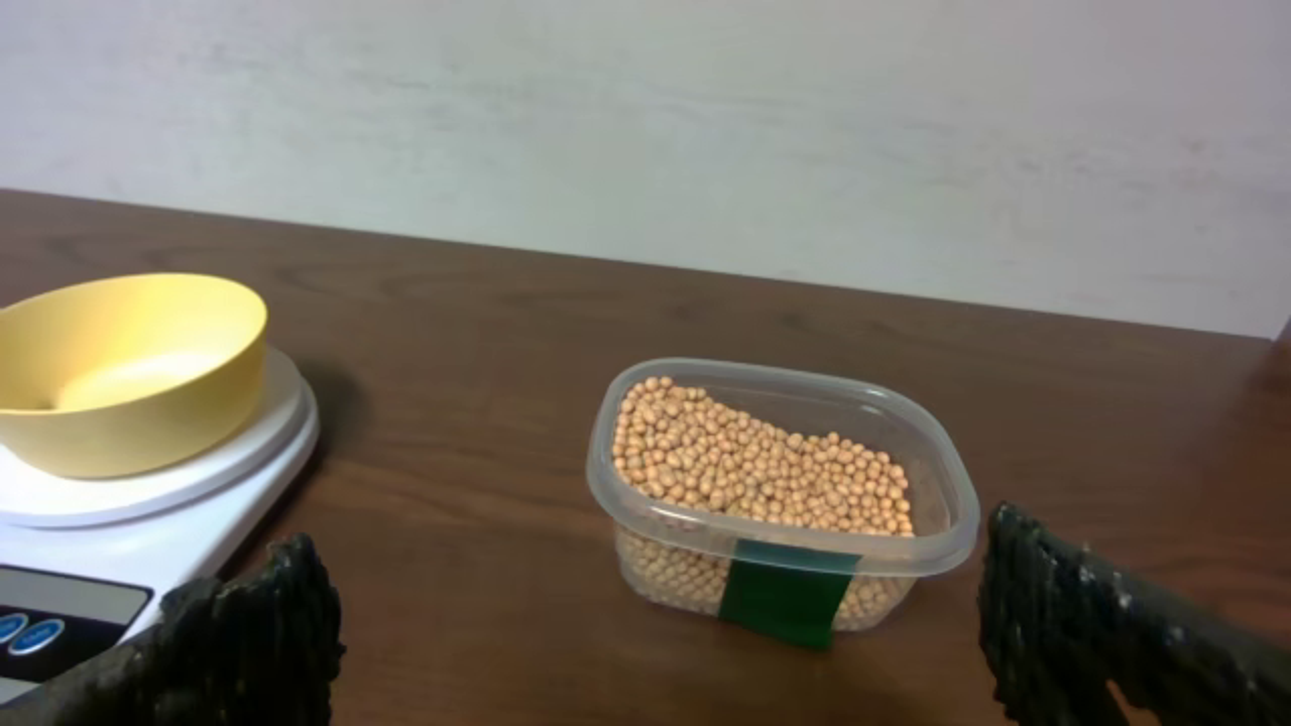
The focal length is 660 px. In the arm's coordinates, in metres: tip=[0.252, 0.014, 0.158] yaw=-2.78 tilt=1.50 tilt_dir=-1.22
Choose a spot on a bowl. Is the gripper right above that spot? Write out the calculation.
Bowl: at (132, 351)
Going straight down, the gripper lands: below the picture
Error right in the picture ≈ -0.254 m
Error up in the picture ≈ 0.228 m
Picture right, in the arm's axes = (cos(yaw), sin(yaw)) = (cos(-2.78), sin(-2.78)) = (-0.935, -0.354)
Picture up, in the arm's axes = (-sin(yaw), cos(yaw)) = (0.354, -0.935)
Move = error right * picture right + error up * picture up = -0.254 * (-0.935, -0.354) + 0.228 * (0.354, -0.935) = (0.318, -0.123) m
Goal = tip + move = (0.252, 0.014) + (0.318, -0.123) = (0.570, -0.109) m
Length of the move = sqrt(0.318^2 + (-0.123)^2) = 0.341 m
Lined up (within 0.02 m)? 0.341 >= 0.02, so no
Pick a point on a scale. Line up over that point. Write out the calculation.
Scale: at (105, 541)
Going straight down, the gripper lands: below the picture
Error right in the picture ≈ -0.210 m
Error up in the picture ≈ 0.132 m
Picture right, in the arm's axes = (cos(yaw), sin(yaw)) = (cos(-2.78), sin(-2.78)) = (-0.935, -0.354)
Picture up, in the arm's axes = (-sin(yaw), cos(yaw)) = (0.354, -0.935)
Move = error right * picture right + error up * picture up = -0.210 * (-0.935, -0.354) + 0.132 * (0.354, -0.935) = (0.243, -0.049) m
Goal = tip + move = (0.252, 0.014) + (0.243, -0.049) = (0.495, -0.035) m
Length of the move = sqrt(0.243^2 + (-0.049)^2) = 0.248 m
Lined up before the move (within 0.02 m)? 0.248 >= 0.02, so no
